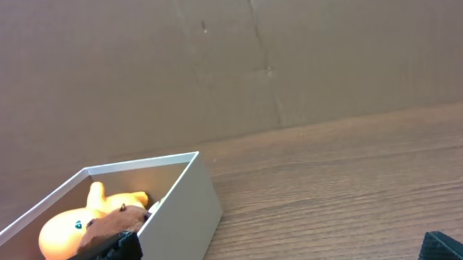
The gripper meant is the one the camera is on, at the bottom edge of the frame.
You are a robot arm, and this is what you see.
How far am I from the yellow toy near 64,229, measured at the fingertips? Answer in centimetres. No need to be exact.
31 cm, roughly.
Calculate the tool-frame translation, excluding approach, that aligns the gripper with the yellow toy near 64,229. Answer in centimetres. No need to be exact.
Shift 22 cm to the left and 14 cm down.
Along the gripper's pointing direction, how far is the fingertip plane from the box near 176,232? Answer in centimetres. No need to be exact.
Still 17 cm.
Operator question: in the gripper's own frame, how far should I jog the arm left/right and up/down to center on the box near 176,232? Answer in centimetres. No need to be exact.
To line the gripper up with the box near 176,232 in its own frame, it should move 10 cm to the left and 14 cm down.
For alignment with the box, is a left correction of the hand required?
Yes
